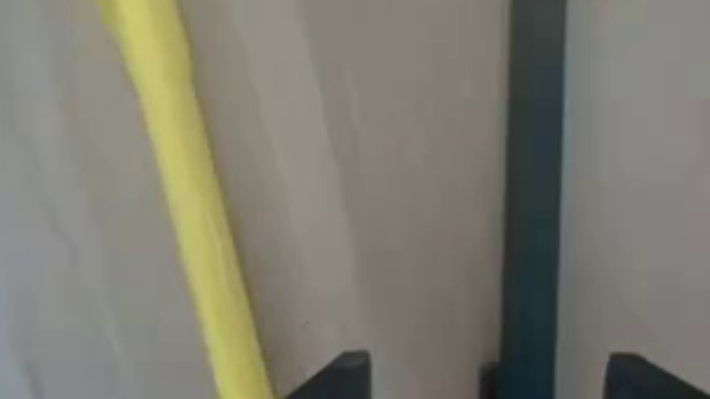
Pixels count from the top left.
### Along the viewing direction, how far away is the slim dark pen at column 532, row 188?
0.135 m.

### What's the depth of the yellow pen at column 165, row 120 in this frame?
0.146 m.

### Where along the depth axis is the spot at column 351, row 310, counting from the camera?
0.143 m.

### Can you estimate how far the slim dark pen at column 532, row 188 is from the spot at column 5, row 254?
0.103 m.

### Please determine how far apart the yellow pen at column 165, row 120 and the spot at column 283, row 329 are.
0.044 m.

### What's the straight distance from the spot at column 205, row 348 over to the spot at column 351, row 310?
0.029 m.

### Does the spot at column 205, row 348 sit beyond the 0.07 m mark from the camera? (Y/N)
Y.

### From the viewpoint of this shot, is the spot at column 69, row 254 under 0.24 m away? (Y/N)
Y.

